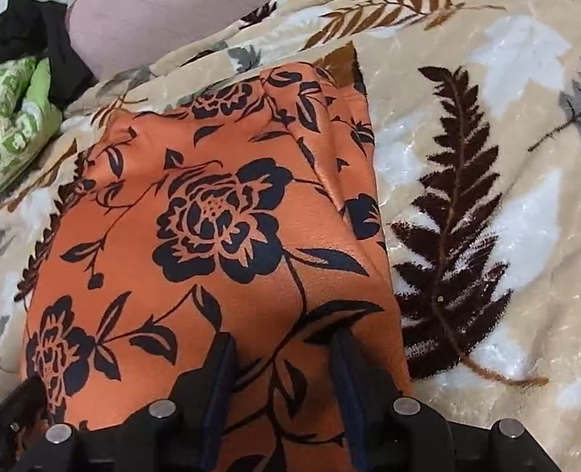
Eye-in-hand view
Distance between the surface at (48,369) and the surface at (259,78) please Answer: It comes to 220mm.
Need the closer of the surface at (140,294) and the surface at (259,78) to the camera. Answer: The surface at (140,294) is nearer the lens.
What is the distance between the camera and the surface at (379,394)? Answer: Close to 82mm.
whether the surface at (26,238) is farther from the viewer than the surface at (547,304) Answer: yep
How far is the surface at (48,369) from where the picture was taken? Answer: About 144mm from the camera.
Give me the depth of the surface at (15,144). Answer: That's 400mm.
